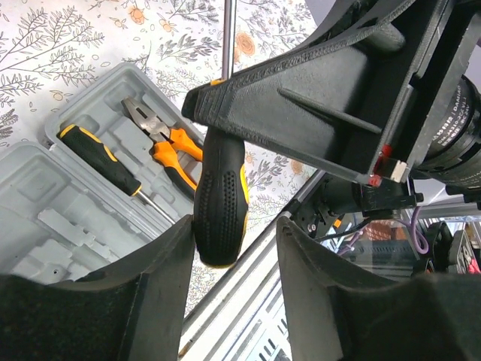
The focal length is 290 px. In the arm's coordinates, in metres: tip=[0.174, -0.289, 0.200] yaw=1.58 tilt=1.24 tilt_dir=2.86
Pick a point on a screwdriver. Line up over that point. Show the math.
Screwdriver: at (77, 138)
Spot straight below the gripper: (119, 239)
Error right in the image ≈ -0.051 m
Error up in the image ≈ 0.083 m
Image right, in the arm's axes = (cos(yaw), sin(yaw)) = (cos(1.58), sin(1.58)) = (-0.009, 1.000)
Image up, in the arm's axes = (-sin(yaw), cos(yaw)) = (-1.000, -0.009)
Move = error right × image right + error up × image up = -0.051 × (-0.009, 1.000) + 0.083 × (-1.000, -0.009) = (-0.083, -0.052) m
New position = tip + move = (0.174, -0.289) + (-0.083, -0.052) = (0.091, -0.341) m
Length of the move = √((-0.083)² + (-0.052)²) = 0.098 m
Lined up before moving (within 0.02 m)? 0.098 ≥ 0.02, so no
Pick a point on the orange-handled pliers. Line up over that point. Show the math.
Orange-handled pliers: at (169, 141)
Spot straight below the gripper: (119, 239)
Error right in the image ≈ 0.038 m
Error up in the image ≈ 0.108 m
Image right, in the arm's axes = (cos(yaw), sin(yaw)) = (cos(1.58), sin(1.58)) = (-0.009, 1.000)
Image up, in the arm's axes = (-sin(yaw), cos(yaw)) = (-1.000, -0.009)
Move = error right × image right + error up × image up = 0.038 × (-0.009, 1.000) + 0.108 × (-1.000, -0.009) = (-0.108, 0.037) m
New position = tip + move = (0.174, -0.289) + (-0.108, 0.037) = (0.066, -0.252) m
Length of the move = √((-0.108)² + 0.037²) = 0.114 m
Lined up before moving (within 0.02 m)? 0.114 ≥ 0.02, so no
